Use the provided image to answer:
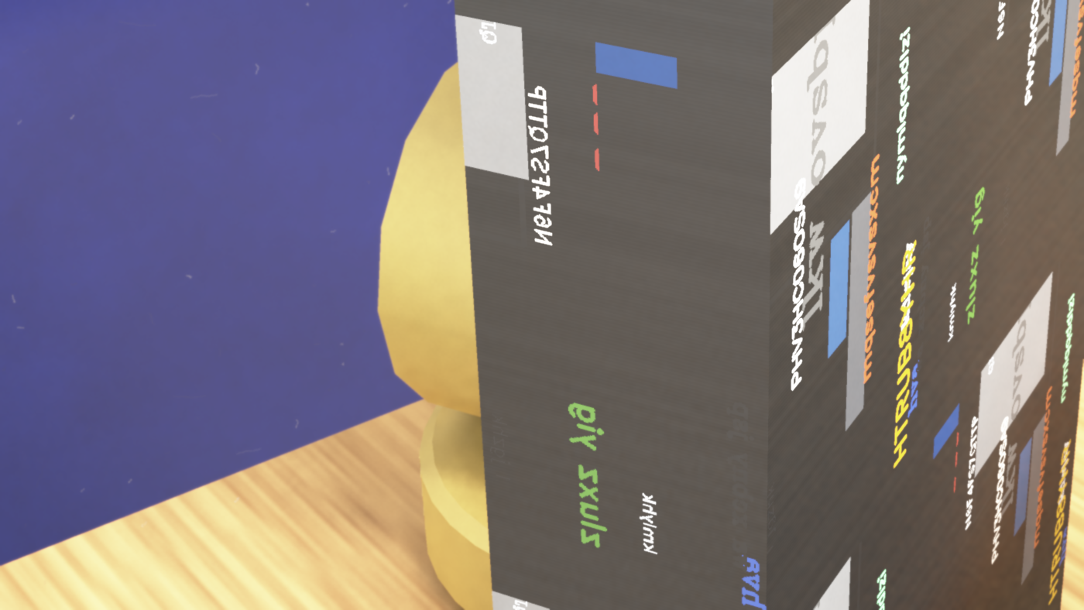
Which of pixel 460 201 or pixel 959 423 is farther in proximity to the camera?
pixel 460 201

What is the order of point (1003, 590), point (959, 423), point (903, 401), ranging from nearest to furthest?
point (903, 401), point (959, 423), point (1003, 590)

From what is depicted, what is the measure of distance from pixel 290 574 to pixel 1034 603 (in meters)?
0.224

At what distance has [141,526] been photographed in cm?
71.8

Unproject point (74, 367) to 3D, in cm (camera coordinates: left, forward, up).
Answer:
(19.0, 96.8, -2.5)

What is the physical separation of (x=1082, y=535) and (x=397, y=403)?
0.441 meters

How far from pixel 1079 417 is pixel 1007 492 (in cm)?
22.3

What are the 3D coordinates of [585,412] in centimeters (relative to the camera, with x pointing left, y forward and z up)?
(-0.7, 40.3, -1.8)

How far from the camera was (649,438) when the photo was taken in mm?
399

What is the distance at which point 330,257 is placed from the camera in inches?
40.11

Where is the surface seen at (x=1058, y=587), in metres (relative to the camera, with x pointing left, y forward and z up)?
(-0.131, 0.602, -0.072)

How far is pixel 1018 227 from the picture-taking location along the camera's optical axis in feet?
1.614

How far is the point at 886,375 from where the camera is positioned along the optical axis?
1.426ft

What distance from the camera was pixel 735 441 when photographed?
0.390 meters

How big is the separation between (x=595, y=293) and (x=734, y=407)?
0.029 metres

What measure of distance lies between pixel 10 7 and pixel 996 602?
0.487 m

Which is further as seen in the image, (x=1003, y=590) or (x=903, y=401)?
(x=1003, y=590)

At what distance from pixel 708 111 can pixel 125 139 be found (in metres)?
0.607

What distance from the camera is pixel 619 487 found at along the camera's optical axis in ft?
1.337

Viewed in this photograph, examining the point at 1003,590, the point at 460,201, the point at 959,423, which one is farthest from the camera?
the point at 460,201

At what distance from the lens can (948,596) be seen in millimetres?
509

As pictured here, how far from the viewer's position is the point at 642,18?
1.178 feet
